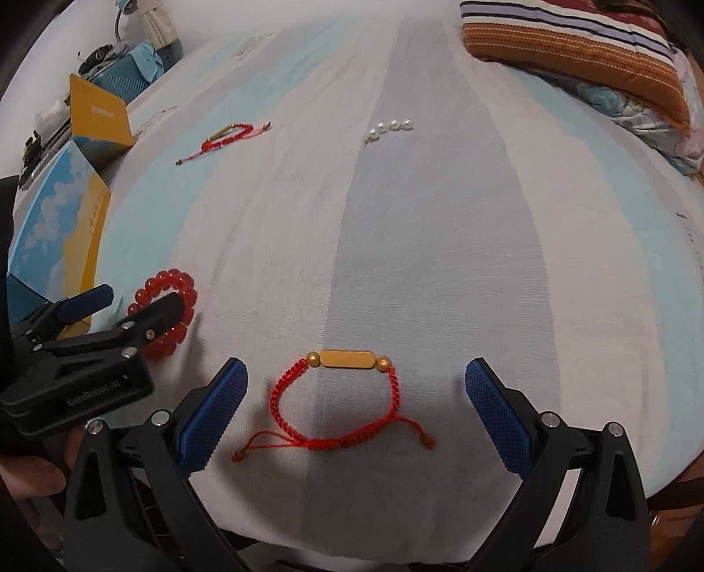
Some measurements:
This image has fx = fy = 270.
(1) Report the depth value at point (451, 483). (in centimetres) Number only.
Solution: 10.8
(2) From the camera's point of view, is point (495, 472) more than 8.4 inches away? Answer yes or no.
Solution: no
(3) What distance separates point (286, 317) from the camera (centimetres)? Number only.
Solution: 15.6
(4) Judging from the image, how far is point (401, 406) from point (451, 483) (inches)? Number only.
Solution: 2.1
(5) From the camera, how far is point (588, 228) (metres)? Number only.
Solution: 0.174
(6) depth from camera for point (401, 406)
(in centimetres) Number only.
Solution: 13.0
